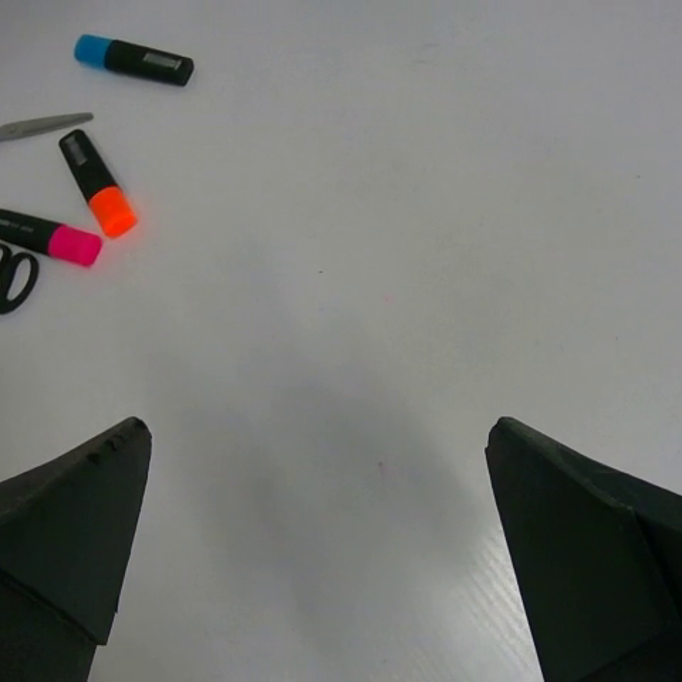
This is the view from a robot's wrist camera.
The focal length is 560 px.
**For the slowest grab of the orange-and-black marker seen at <105, 198>, should the gripper parked at the right or left edge of the picture be used?**
right

**From the camera's view, does the pink-and-black marker seen at <49, 237> add to the count of things on the gripper's left side?**
yes

